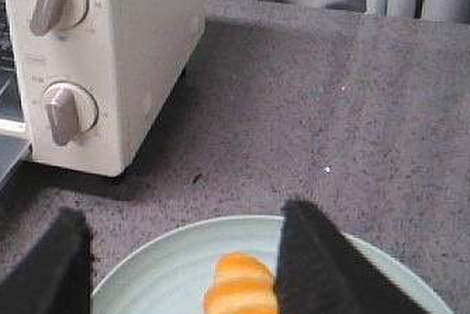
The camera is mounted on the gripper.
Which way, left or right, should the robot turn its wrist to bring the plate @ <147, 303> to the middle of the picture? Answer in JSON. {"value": "left"}
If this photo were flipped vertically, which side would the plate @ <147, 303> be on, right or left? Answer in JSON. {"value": "left"}
